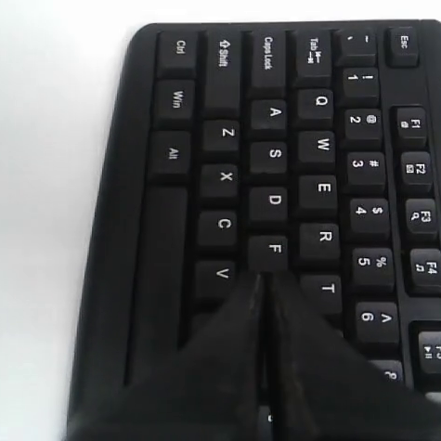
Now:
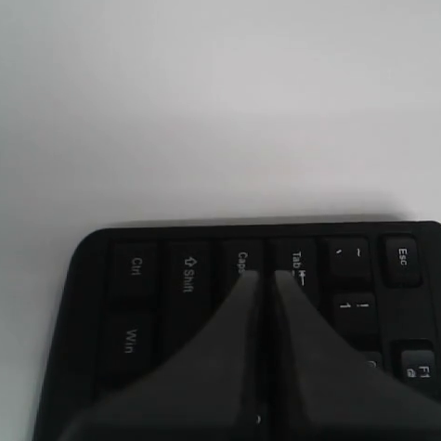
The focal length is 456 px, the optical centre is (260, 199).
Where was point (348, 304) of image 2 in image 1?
[355, 76]
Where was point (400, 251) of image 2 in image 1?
[402, 37]
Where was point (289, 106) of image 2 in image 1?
out of view
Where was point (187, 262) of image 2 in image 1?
[222, 44]
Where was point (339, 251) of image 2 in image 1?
[350, 37]
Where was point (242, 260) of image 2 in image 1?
[268, 43]
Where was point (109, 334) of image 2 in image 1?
[159, 96]
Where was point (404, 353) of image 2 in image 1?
[400, 111]
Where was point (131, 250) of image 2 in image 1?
[176, 36]
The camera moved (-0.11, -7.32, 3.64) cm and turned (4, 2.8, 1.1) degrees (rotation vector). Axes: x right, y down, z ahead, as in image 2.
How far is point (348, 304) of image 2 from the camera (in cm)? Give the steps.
Match in image 1: (355, 76)
Lens distortion: small
With the camera's turn undone = (355, 76) rotated by (-4, -2.8, -1.1) degrees = (329, 109)
Parallax in y = 109 - 304 = -195 px
Pixels from centre = 109 - 199 = -90 px
Depth = (focal length · move down - pixels from centre · move ahead) / parallax = (456 · (-7.32) - (-90) · 3.64) / (-195) = (-3337.92 - (-327.6)) / (-195) = -3010.32 / (-195) = 15.4 cm
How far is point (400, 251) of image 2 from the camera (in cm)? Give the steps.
Match in image 1: (402, 37)
Lens distortion: small
With the camera's turn undone = (402, 37) rotated by (-4, -2.8, -1.1) degrees = (372, 72)
Parallax in y = 72 - 251 = -179 px
Pixels from centre = 72 - 199 = -127 px
Depth = (focal length · move down - pixels from centre · move ahead) / parallax = (456 · (-7.32) - (-127) · 3.64) / (-179) = (-3337.92 - (-462.28)) / (-179) = -2875.64 / (-179) = 16.1 cm
